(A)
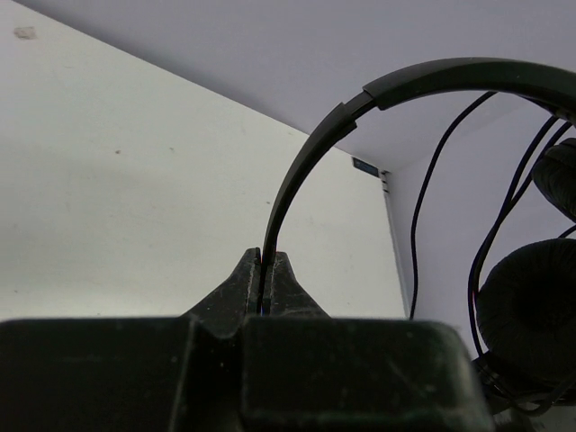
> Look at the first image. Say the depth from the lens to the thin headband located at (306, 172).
113mm
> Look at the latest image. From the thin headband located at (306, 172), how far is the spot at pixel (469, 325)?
831mm
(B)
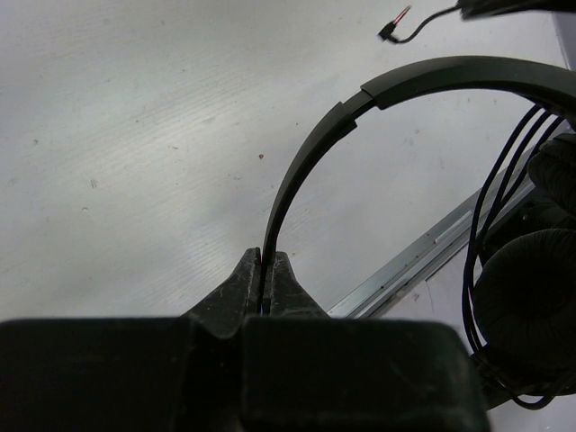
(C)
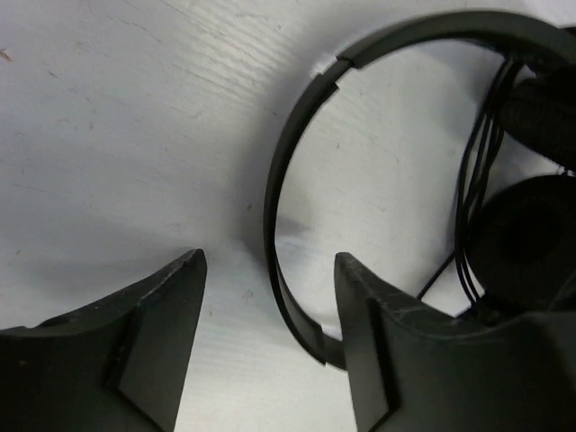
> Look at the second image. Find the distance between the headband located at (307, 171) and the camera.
112mm
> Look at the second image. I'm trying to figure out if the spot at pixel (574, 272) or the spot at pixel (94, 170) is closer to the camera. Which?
the spot at pixel (574, 272)
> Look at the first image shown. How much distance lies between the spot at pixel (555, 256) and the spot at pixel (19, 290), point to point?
505mm
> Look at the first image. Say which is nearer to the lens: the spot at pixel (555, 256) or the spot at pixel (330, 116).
the spot at pixel (330, 116)
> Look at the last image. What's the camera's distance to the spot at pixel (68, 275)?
141mm
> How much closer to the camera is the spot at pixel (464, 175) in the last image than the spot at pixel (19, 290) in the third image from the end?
231mm
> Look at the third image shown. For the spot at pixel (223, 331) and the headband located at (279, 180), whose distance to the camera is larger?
the spot at pixel (223, 331)
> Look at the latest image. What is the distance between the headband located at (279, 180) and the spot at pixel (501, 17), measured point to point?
111mm
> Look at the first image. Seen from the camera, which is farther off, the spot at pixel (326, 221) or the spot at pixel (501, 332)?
the spot at pixel (326, 221)
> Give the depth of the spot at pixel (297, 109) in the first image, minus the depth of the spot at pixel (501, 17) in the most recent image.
632mm
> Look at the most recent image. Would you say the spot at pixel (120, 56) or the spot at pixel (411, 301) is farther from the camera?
the spot at pixel (120, 56)
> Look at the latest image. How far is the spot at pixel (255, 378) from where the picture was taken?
196mm
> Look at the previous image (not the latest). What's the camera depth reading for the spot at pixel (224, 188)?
302mm
